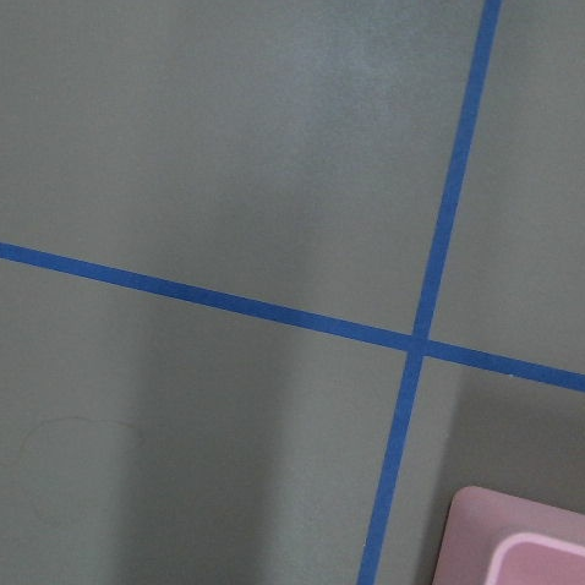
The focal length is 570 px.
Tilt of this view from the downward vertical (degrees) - 3°
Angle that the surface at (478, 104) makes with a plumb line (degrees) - 90°
